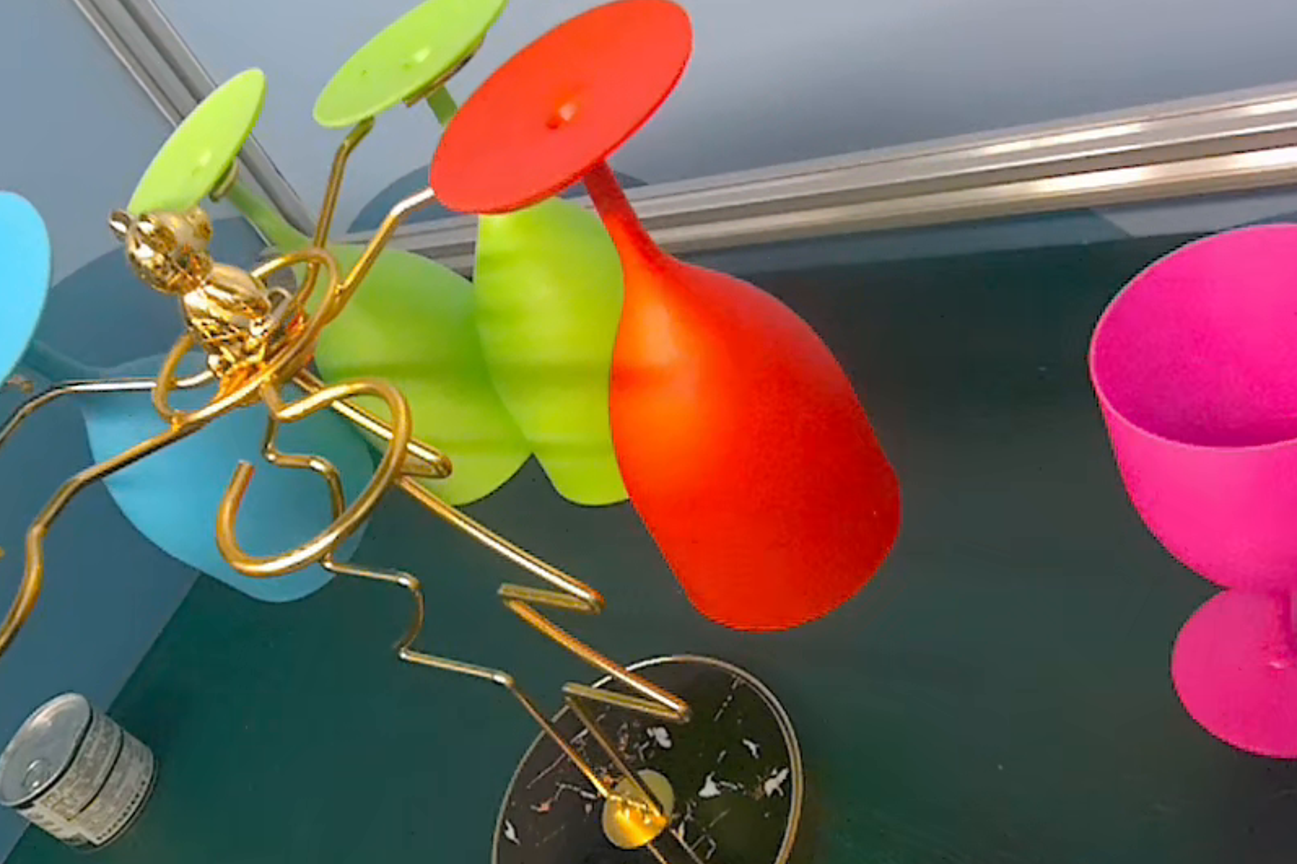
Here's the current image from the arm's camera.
**Question:** What's the can's width? Roughly is fine.
**Answer:** 9 centimeters.

